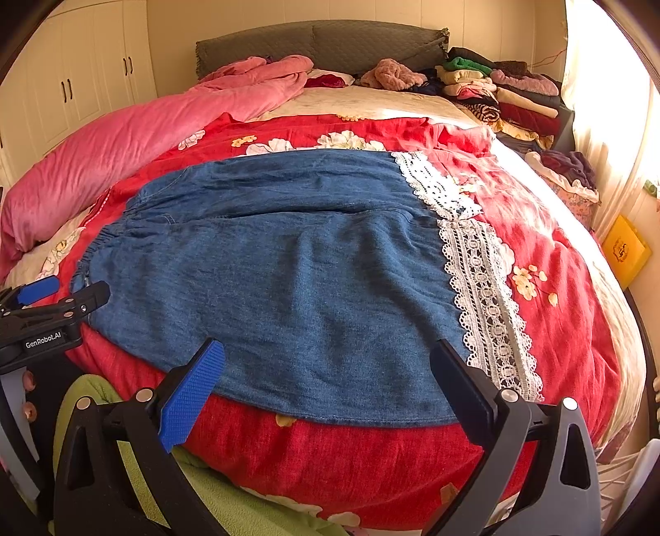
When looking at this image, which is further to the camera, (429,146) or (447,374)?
(429,146)

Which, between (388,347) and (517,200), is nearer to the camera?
(388,347)

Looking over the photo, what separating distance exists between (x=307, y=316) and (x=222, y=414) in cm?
10.0

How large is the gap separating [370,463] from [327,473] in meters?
0.030

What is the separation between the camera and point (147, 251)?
9.27 inches

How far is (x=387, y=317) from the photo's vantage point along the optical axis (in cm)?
18.8

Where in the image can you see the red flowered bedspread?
[557, 322]

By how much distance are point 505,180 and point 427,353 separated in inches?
14.63

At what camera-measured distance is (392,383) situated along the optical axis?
158mm

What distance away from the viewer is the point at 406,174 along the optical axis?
1.225 ft

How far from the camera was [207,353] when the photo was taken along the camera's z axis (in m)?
0.094

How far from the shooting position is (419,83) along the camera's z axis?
4.102ft

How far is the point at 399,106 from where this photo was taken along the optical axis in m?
0.892

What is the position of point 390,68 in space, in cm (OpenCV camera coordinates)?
(41.1, -133.6, 123.2)

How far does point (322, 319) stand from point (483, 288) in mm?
152

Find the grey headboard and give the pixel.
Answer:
(322, 45)

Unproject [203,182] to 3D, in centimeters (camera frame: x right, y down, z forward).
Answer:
(-18.6, -13.3, 33.2)

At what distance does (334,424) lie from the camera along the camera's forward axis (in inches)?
5.73

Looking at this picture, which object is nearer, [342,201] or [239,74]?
[342,201]
